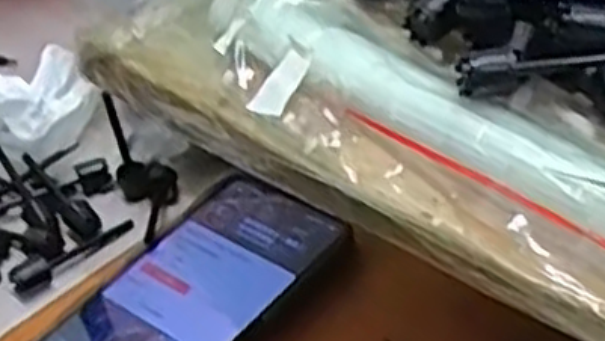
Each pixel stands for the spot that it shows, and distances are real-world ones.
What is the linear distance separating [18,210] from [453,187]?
11.34 inches

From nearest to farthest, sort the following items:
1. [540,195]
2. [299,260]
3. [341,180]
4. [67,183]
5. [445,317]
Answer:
1. [540,195]
2. [341,180]
3. [445,317]
4. [299,260]
5. [67,183]

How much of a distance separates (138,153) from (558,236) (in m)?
0.30

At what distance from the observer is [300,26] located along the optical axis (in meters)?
0.34

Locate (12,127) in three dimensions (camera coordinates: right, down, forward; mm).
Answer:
(-146, -21, 522)

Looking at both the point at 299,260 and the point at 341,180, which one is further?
the point at 299,260

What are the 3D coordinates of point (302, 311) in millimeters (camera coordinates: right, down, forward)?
(0, 61, 433)

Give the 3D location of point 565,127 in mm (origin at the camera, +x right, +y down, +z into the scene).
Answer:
(78, -13, 294)

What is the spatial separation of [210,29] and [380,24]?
0.196 ft

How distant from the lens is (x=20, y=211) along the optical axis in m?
0.51

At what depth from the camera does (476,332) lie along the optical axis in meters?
0.39

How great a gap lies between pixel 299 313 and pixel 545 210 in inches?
7.33

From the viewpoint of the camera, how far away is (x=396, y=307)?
42.0 cm

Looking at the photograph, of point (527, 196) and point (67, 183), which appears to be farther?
point (67, 183)

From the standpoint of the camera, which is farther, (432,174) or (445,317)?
(445,317)

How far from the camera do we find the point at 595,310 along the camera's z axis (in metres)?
0.25

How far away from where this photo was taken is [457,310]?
396 mm

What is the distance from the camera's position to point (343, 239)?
45.7 cm

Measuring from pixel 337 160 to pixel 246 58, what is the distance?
0.05 metres

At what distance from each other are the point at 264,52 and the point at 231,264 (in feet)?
0.45

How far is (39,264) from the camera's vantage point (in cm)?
47.7

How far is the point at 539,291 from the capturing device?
0.26 meters

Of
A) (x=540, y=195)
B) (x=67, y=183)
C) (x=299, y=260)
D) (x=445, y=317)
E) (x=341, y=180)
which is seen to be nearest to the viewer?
(x=540, y=195)
